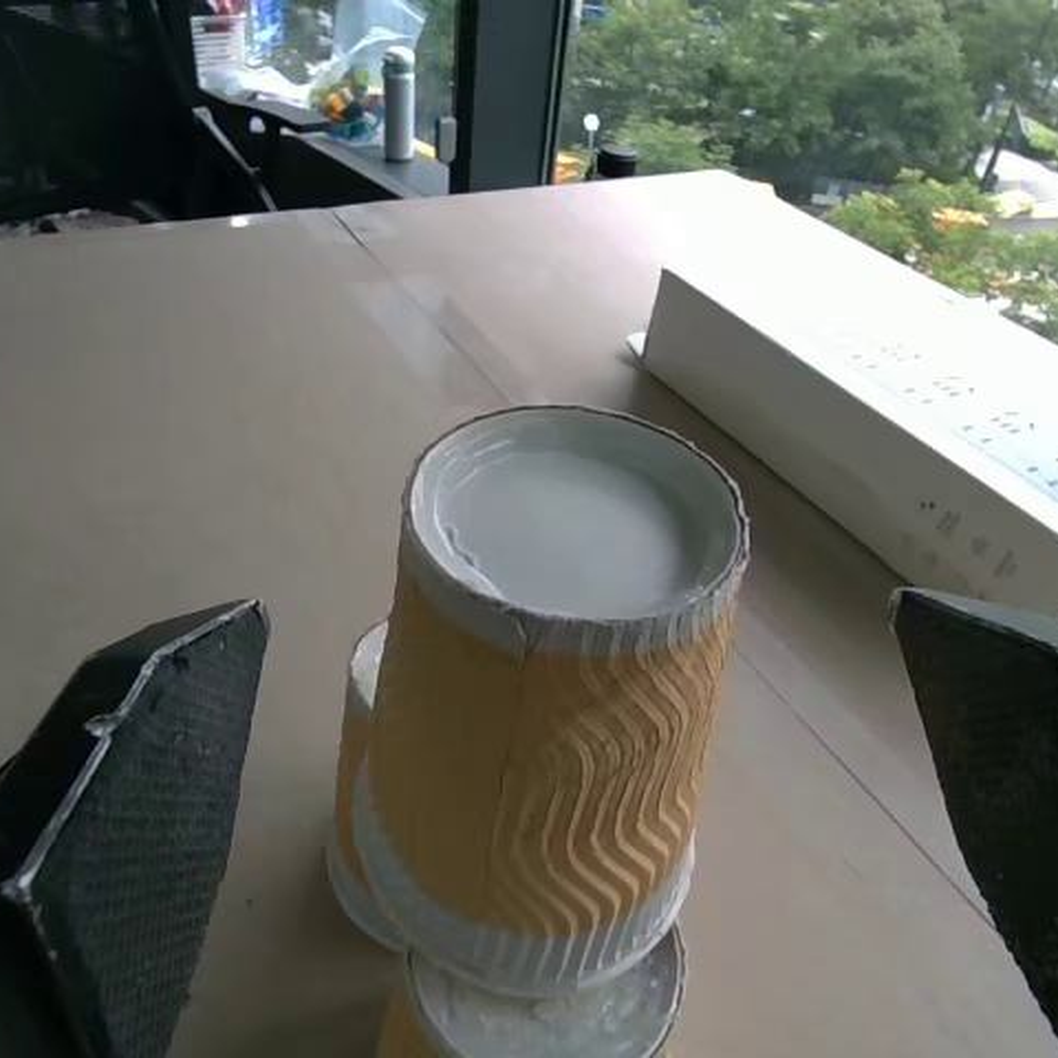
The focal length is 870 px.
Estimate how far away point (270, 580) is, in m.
0.348
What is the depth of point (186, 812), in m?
0.078
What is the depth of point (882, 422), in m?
0.363
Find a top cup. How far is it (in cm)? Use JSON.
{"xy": [554, 686], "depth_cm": 11.4}
